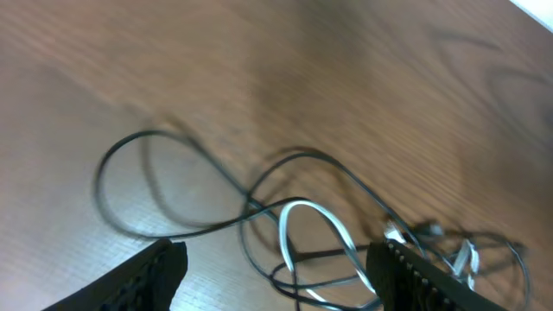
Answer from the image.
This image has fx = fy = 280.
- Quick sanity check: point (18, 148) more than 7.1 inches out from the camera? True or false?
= true
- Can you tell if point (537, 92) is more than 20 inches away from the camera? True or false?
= false
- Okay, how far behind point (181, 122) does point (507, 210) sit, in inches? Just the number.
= 3.2
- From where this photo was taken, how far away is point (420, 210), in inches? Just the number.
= 13.1
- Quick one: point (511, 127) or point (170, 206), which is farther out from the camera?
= point (511, 127)
